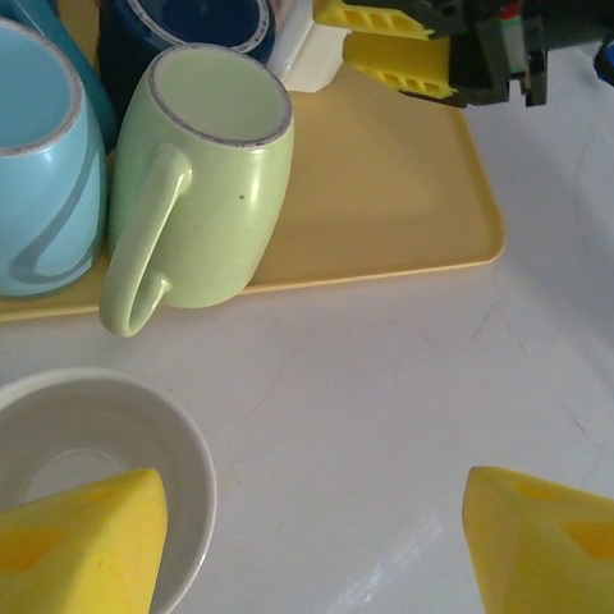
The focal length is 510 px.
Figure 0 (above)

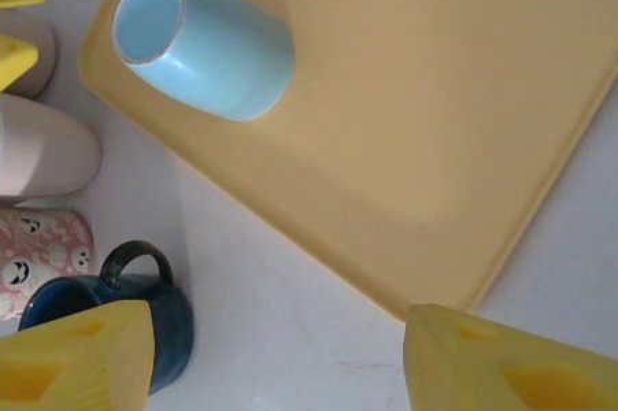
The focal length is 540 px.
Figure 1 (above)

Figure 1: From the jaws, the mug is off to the left as seen in the photo.
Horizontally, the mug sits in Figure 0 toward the left.
